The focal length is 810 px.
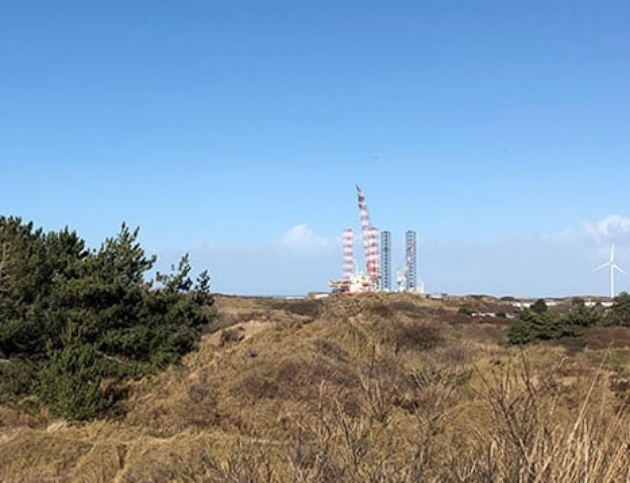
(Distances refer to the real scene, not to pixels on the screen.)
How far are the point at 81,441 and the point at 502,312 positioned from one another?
4797cm

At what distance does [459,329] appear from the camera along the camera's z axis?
132 ft

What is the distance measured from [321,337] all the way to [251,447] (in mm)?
24148

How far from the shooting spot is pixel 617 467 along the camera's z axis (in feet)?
12.8

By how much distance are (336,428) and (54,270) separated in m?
23.3

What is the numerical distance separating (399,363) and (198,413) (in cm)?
603

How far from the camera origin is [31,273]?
2681 cm

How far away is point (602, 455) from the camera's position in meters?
4.06

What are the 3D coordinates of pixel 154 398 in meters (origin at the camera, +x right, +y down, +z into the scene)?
(-4.94, 4.84, 24.79)

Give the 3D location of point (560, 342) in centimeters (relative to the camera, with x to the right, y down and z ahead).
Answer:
(1045, 431, 3525)

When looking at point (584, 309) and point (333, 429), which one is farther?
point (584, 309)

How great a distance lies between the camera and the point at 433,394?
10.00 metres

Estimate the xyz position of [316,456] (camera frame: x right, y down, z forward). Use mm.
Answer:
(6, 1462, 5530)

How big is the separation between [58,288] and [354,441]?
22434 millimetres

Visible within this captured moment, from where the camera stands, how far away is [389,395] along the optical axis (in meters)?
9.62

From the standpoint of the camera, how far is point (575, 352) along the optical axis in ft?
96.3

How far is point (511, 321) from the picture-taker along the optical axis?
47.8 meters

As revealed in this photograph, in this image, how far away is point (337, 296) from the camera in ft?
221

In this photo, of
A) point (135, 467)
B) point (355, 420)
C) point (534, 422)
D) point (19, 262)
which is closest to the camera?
point (534, 422)

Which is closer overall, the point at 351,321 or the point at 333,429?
the point at 333,429

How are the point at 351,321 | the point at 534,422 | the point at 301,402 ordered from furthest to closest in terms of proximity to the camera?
the point at 351,321 > the point at 301,402 > the point at 534,422

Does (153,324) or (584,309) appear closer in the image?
(153,324)

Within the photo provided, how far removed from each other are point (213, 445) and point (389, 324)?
1926 centimetres
